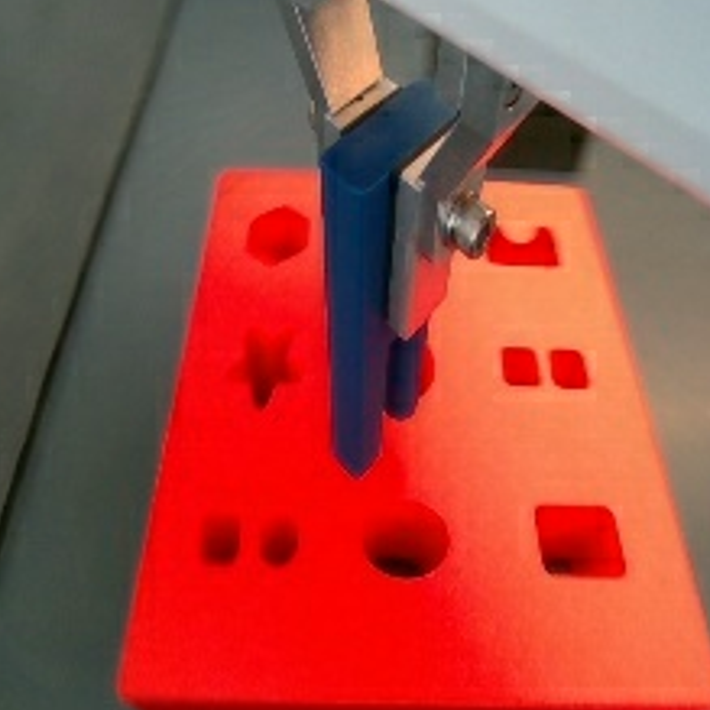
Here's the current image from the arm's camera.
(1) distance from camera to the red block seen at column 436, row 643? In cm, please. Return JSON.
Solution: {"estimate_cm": 19.3}
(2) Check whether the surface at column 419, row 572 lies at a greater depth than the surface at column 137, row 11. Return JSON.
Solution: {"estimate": false}
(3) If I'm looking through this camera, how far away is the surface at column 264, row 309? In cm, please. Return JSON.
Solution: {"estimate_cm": 26.8}
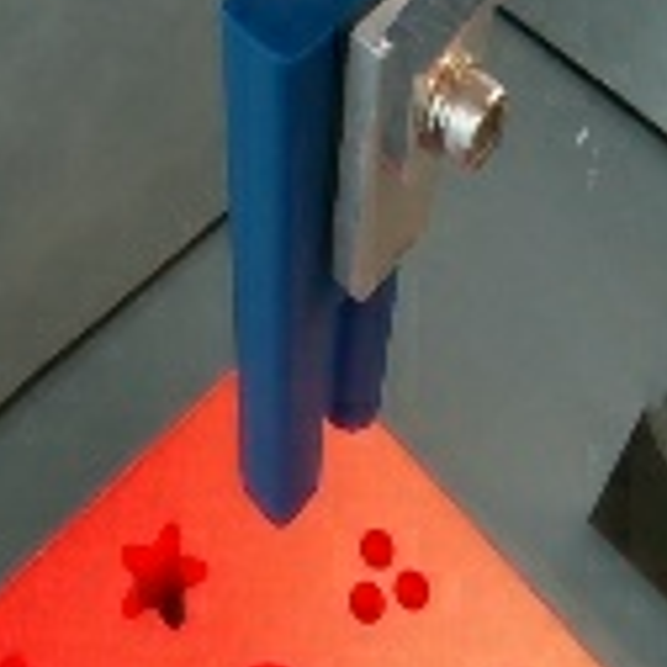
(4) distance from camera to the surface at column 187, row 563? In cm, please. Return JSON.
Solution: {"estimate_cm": 35.6}
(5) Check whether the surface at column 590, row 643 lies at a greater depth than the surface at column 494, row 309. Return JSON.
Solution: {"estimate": false}
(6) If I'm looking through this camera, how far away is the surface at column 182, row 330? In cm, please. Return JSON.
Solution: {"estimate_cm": 47.5}
